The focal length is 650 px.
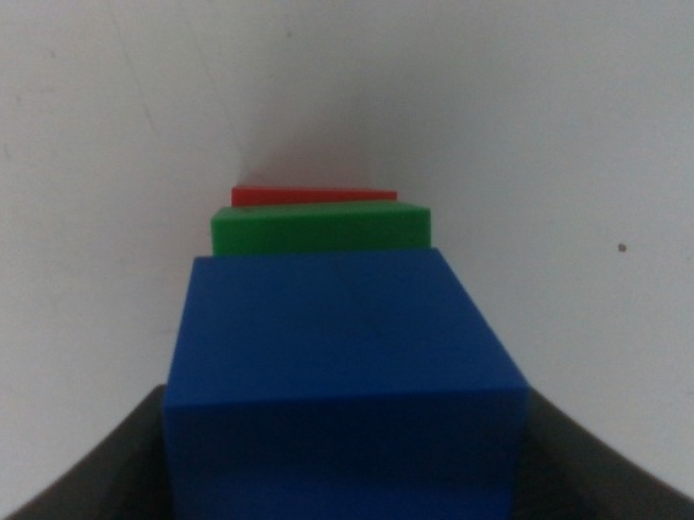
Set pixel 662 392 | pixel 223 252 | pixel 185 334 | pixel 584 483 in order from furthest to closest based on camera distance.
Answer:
pixel 662 392 → pixel 223 252 → pixel 185 334 → pixel 584 483

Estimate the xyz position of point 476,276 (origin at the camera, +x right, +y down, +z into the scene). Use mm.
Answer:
(50, 6, 254)

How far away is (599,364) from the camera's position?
0.875 ft

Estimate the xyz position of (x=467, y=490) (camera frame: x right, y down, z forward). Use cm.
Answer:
(2.0, 3.8, 10.8)

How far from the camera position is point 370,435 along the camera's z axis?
0.339 ft

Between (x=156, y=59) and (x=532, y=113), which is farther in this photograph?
(x=532, y=113)

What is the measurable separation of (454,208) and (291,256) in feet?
0.368

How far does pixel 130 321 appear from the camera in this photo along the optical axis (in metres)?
0.239

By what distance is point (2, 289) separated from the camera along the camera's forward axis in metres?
0.232

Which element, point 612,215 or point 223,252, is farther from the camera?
point 612,215

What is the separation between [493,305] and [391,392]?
0.162 meters

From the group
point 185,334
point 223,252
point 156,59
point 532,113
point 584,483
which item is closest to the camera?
point 584,483

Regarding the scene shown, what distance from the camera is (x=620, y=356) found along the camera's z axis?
267 mm

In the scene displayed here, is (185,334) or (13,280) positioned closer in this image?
(185,334)

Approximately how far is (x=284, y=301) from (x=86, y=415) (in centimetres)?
15.0

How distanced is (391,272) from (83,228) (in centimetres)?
13.8

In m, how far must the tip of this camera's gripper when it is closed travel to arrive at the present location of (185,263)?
0.136

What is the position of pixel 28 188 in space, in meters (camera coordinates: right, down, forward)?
(-0.113, -0.025, 0.227)

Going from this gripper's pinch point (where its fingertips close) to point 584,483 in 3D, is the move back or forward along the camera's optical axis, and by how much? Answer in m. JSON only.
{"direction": "back", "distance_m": 0.038}

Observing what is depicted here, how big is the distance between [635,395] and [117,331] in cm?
20.5

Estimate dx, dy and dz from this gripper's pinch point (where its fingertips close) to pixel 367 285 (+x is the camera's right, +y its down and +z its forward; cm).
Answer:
(0.6, -2.6, 1.7)

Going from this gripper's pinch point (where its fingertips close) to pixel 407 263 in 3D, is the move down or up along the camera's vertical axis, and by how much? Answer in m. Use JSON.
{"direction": "up", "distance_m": 0.030}

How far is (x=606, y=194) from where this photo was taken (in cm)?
25.6

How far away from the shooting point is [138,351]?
9.50 inches

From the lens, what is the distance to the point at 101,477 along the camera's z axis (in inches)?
3.26

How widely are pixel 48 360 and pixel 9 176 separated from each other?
0.068m

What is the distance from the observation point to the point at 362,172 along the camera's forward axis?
24.3 cm
